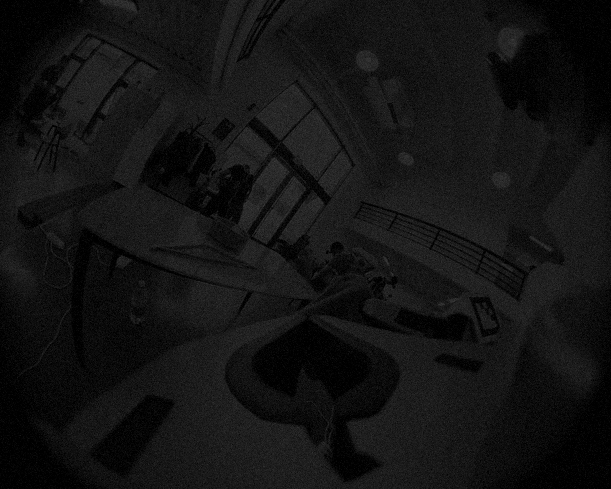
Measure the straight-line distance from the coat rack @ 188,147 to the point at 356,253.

Roughly 314 cm

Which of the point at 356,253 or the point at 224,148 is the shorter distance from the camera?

The point at 356,253

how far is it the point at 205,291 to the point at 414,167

Roughly 731 cm

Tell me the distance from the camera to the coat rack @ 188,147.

Roughly 171 cm

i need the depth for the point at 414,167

Roughly 457 cm

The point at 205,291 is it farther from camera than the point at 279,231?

No

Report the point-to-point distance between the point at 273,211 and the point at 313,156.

Roughly 222 cm

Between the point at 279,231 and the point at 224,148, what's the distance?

Roughly 280 cm

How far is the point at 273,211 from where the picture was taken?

Roughly 429 cm

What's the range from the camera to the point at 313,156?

Roughly 423 cm

